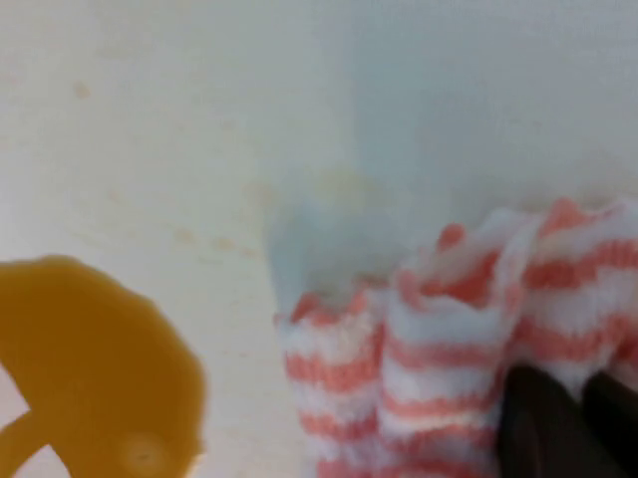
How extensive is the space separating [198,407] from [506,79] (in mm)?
105

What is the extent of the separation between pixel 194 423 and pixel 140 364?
19mm

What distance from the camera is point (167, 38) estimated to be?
5.45 inches

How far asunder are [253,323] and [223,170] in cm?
3.7

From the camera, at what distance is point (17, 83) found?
141 millimetres

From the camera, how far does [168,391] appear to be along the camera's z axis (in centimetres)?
14.6

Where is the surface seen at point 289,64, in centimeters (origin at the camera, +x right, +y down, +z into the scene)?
(-0.5, -4.1, 13.7)

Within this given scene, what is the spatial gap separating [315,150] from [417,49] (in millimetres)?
32

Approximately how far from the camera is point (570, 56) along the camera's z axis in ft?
0.44

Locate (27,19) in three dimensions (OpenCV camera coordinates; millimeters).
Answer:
(-65, -52, 140)

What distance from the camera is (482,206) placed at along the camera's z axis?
13.8 centimetres

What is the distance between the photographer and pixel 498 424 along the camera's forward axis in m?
0.11

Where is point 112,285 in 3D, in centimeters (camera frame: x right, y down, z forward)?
(-4.7, 0.9, 14.4)

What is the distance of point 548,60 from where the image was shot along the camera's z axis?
0.13 metres

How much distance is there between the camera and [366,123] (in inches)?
5.43

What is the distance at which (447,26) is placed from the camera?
135mm

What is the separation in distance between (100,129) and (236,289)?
1.93 inches

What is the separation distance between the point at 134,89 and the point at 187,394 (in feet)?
0.24
